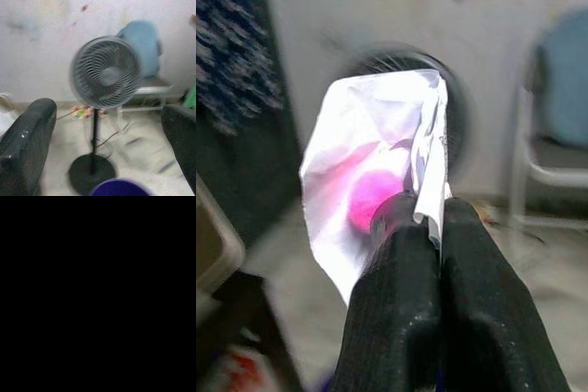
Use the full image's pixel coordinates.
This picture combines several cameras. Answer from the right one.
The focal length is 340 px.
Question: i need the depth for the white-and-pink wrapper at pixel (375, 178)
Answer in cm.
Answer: 11.7

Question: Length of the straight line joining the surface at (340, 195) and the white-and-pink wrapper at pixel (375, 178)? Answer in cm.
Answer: 1.3

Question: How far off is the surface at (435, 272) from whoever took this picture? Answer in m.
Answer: 0.062

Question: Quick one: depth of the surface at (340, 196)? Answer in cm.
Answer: 11.7

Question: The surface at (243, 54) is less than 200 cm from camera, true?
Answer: yes

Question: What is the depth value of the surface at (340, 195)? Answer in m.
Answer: 0.117

